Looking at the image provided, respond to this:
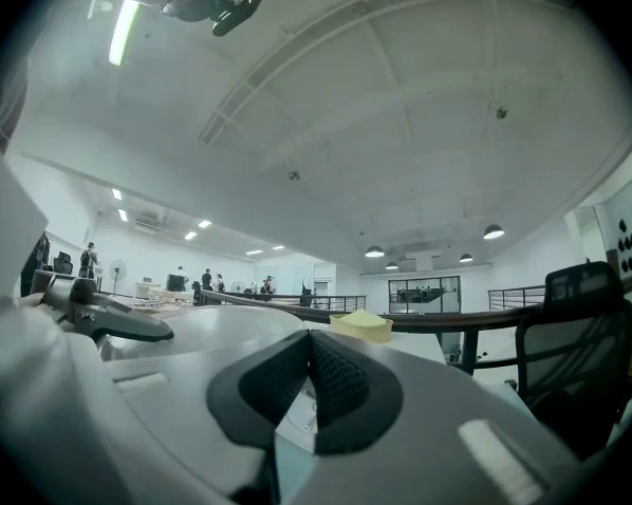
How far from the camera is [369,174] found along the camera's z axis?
9.925ft

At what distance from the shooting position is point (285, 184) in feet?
11.31

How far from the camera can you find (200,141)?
2113mm

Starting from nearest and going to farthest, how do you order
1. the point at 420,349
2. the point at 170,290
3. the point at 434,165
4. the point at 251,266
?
the point at 420,349 → the point at 434,165 → the point at 170,290 → the point at 251,266

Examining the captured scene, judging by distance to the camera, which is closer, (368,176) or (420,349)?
(420,349)

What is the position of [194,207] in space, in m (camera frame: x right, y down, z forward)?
(-1.996, -0.750, 2.202)

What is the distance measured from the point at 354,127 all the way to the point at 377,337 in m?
2.88

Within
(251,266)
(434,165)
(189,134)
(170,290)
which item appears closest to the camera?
(189,134)

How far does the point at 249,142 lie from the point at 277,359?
10.890ft

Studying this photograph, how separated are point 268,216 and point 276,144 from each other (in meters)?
1.42

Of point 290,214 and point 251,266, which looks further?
point 251,266

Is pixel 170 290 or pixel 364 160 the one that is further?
pixel 170 290

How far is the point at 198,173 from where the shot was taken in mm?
2181

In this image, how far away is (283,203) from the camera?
3.44m

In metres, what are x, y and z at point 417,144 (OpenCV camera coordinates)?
(1.776, -1.866, 2.198)

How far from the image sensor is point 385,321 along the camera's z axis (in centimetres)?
36.2

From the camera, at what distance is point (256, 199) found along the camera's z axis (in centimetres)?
300.3

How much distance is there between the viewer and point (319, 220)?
166.24 inches

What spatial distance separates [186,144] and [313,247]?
3563 mm

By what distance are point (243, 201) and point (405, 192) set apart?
3.50 metres

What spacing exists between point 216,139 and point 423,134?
11.620 feet

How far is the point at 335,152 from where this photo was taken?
264.3 cm

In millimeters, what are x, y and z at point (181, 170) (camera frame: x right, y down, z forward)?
(-2207, -1362, 1968)
